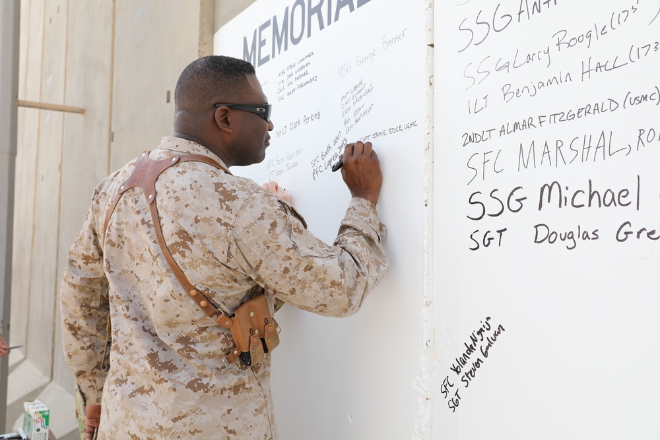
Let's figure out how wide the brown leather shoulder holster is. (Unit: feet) Maybe 1.0 ft.
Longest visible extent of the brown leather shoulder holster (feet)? It's 2.0 ft long.
